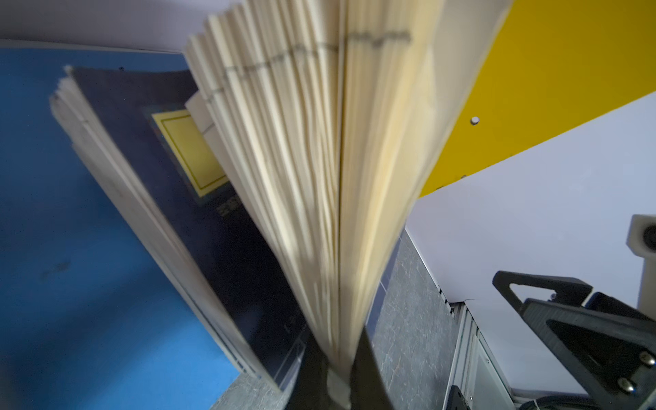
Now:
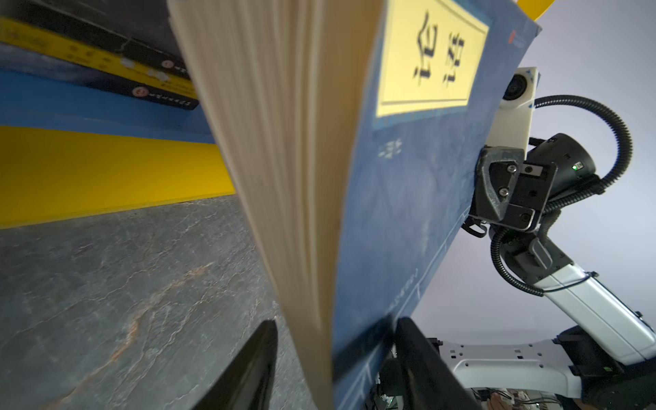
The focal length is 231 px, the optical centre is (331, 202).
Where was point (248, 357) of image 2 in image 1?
on the gripper
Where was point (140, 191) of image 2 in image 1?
out of view
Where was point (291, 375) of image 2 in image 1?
out of view
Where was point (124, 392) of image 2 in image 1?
out of view
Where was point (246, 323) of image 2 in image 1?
out of view
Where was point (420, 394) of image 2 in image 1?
on the gripper
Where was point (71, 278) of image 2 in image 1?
out of view
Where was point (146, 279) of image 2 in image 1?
out of view
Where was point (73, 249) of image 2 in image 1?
out of view
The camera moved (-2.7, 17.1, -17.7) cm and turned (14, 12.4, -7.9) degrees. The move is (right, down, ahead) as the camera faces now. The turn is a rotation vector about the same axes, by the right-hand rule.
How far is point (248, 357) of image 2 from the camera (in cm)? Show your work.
In image 1: it moves with the camera, so can't triangulate
Depth ≈ 7.1 cm
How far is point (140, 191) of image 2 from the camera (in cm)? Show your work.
In image 1: out of view, so can't triangulate
Depth ≈ 25.2 cm
